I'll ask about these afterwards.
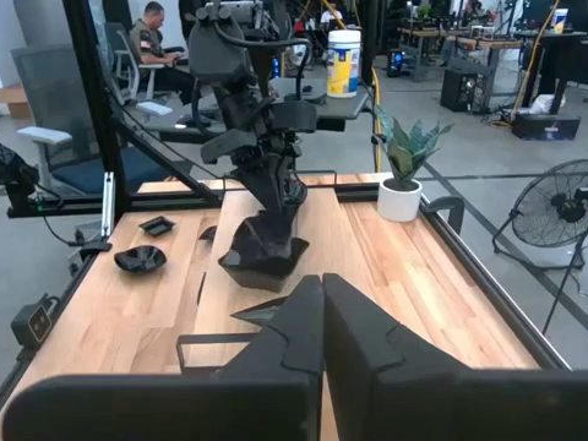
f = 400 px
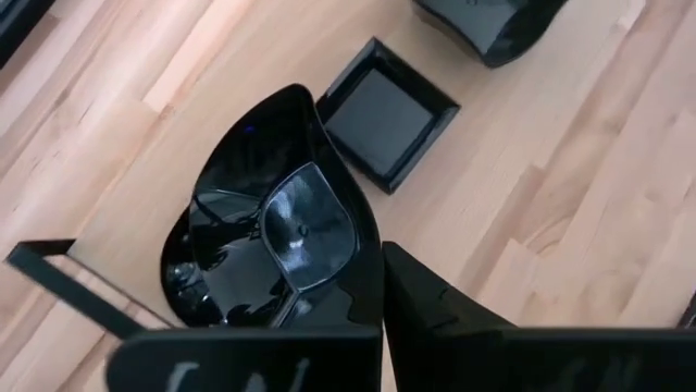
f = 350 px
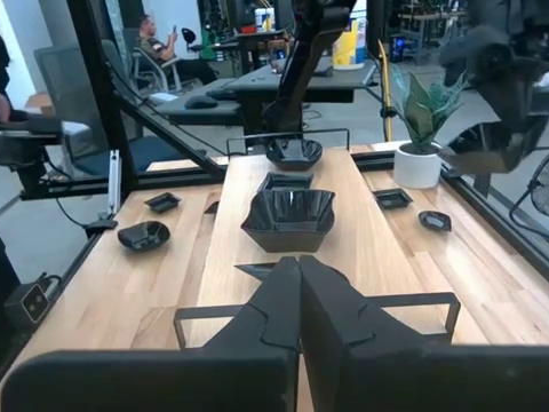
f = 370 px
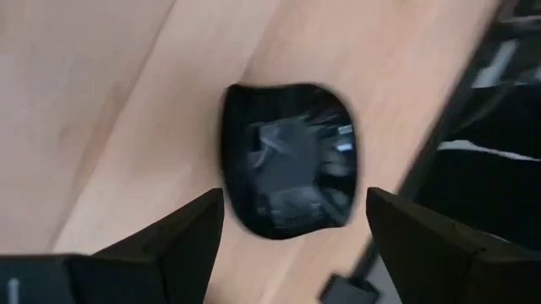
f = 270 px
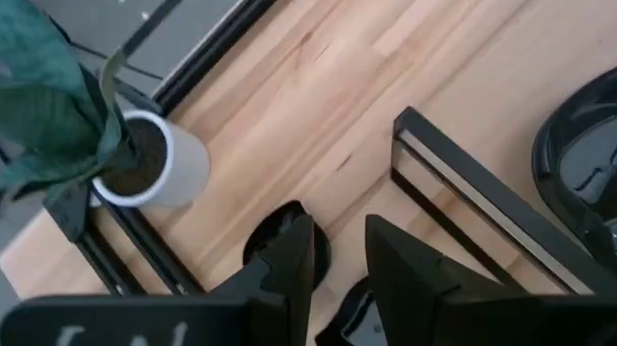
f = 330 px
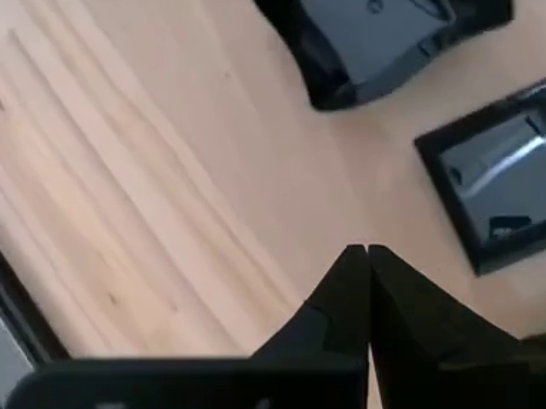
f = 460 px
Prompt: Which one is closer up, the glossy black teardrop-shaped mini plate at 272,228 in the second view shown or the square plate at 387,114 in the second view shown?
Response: Of the square plate at 387,114 in the second view shown and the glossy black teardrop-shaped mini plate at 272,228 in the second view shown, the one nearer the lens is the glossy black teardrop-shaped mini plate.

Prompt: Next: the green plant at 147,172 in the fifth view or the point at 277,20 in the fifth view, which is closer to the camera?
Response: Between the green plant at 147,172 in the fifth view and the point at 277,20 in the fifth view, the one that comes first in depth is the green plant at 147,172 in the fifth view.

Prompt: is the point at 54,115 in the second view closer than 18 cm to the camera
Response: nope

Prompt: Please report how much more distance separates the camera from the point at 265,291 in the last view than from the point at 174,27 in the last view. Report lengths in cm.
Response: Relative to the camera, the point at 265,291 in the last view is deeper than the point at 174,27 in the last view by 14 cm.

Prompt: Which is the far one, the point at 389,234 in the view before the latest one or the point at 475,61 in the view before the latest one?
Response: Of the point at 389,234 in the view before the latest one and the point at 475,61 in the view before the latest one, the camera is farther from the point at 475,61 in the view before the latest one.

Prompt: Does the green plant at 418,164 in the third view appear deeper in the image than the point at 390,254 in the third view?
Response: yep

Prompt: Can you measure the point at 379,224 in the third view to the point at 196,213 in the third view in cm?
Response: The direct distance between the point at 379,224 in the third view and the point at 196,213 in the third view works out to 45 cm.

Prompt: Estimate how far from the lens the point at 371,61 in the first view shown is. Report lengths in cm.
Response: The camera is separated from the point at 371,61 in the first view shown by 150 cm.

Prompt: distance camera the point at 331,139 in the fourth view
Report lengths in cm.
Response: From where the picture was taken, the point at 331,139 in the fourth view is about 16 cm away.

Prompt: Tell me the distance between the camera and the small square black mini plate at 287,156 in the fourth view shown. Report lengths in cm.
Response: The depth of the small square black mini plate at 287,156 in the fourth view shown is 15 cm.

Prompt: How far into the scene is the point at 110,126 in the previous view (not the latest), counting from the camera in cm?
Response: The range from the camera to the point at 110,126 in the previous view (not the latest) is 22 cm.

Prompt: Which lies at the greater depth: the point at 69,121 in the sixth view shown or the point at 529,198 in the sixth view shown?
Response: From the camera's viewpoint, the farther of the point at 69,121 in the sixth view shown and the point at 529,198 in the sixth view shown is the point at 69,121 in the sixth view shown.

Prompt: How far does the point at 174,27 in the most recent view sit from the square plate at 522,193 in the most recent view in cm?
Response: The direct distance between the square plate at 522,193 in the most recent view and the point at 174,27 in the most recent view works out to 18 cm.

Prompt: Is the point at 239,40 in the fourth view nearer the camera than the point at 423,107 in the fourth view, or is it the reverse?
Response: Measured from the camera, the closer of the point at 239,40 in the fourth view and the point at 423,107 in the fourth view is the point at 239,40 in the fourth view.

